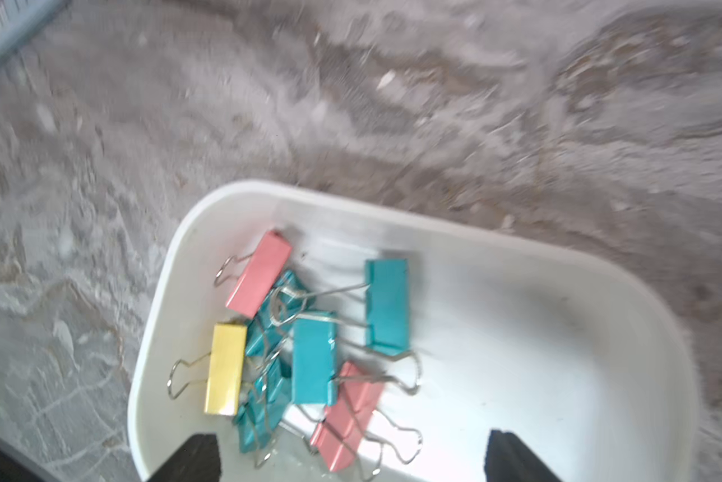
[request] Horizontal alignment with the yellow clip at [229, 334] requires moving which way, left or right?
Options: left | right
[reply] left
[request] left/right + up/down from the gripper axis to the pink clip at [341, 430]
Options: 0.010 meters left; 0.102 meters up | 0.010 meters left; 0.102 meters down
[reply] 0.010 meters left; 0.102 meters down
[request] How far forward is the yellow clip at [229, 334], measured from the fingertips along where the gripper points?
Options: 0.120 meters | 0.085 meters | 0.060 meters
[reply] 0.120 meters
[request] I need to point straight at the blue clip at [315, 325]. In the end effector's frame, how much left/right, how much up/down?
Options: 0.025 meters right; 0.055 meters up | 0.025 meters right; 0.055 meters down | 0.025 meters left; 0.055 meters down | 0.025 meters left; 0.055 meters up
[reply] 0.025 meters left; 0.055 meters down
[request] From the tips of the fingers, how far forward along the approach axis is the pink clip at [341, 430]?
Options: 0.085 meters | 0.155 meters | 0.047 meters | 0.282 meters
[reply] 0.085 meters
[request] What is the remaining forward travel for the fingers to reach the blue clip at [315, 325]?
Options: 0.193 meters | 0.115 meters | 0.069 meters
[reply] 0.115 meters
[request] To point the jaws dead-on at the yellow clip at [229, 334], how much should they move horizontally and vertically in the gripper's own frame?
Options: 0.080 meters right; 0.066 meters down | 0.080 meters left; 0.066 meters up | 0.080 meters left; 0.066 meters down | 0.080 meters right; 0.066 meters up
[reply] 0.080 meters left; 0.066 meters down
